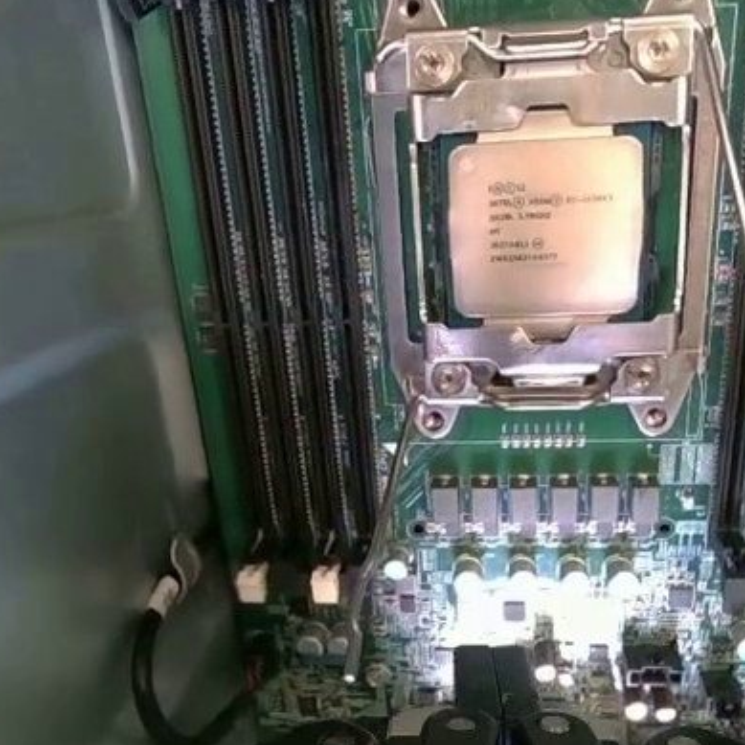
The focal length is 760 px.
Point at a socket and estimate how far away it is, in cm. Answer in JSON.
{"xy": [429, 362], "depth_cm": 18.5}
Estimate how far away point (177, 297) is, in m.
0.195
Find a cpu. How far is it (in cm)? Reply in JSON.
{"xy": [546, 223], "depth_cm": 16.9}
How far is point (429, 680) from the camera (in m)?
0.233
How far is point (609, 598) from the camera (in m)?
0.214
